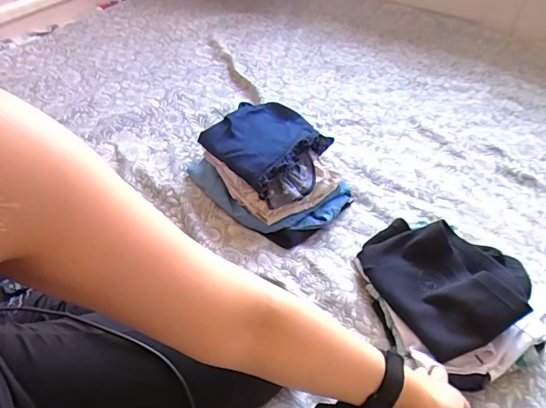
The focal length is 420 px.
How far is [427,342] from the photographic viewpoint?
573 mm

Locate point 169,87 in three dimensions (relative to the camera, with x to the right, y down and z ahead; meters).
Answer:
(-0.261, -0.294, 1.049)

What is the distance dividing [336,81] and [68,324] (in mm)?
864

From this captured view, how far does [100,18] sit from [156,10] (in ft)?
0.578

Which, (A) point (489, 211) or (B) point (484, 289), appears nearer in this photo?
(B) point (484, 289)

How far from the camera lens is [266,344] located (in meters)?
0.348

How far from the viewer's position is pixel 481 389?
548mm

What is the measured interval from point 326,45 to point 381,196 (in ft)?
2.019

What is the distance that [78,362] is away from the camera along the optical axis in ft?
1.499

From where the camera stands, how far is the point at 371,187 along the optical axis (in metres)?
0.832

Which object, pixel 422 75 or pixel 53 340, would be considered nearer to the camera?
pixel 53 340

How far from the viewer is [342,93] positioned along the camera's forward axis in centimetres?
105.5

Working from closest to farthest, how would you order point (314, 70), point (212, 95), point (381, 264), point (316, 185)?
point (381, 264) → point (316, 185) → point (212, 95) → point (314, 70)

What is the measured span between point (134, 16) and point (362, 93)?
76.3 cm

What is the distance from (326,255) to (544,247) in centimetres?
38.0

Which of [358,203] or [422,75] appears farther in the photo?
[422,75]

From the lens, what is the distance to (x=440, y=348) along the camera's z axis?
0.560 metres

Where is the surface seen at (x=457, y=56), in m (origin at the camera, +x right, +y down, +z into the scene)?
(0.527, -0.421, 1.191)

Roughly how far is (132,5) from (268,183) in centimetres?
100.4

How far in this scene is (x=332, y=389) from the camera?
0.392 meters

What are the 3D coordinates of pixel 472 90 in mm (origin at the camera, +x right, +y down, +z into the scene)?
(510, -290, 1069)

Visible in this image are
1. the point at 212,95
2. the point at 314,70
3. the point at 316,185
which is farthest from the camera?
the point at 314,70

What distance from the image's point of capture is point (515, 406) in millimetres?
553
